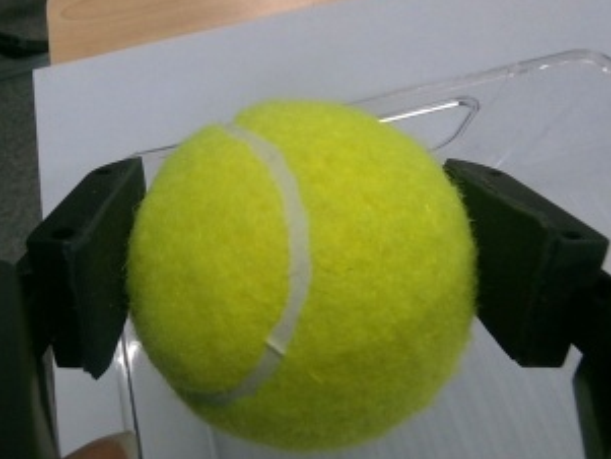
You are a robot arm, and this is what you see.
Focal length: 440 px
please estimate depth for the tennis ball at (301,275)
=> 0.072 meters.
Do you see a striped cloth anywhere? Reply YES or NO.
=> NO.
